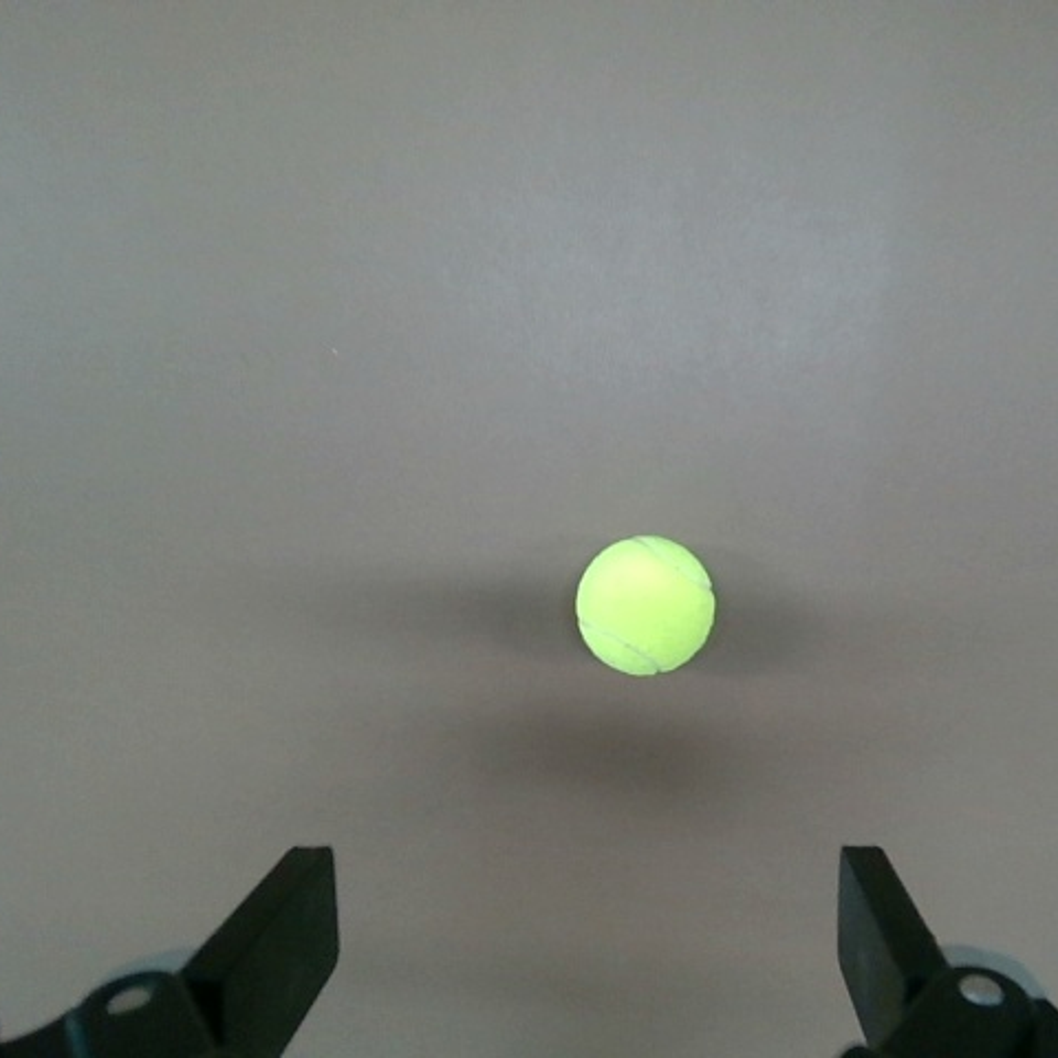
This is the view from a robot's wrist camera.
To grasp the yellow-green tennis ball near <644, 594>, the gripper must open about 6.6cm.
The yellow-green tennis ball near <644, 594> appears at a camera distance of 39.6cm.
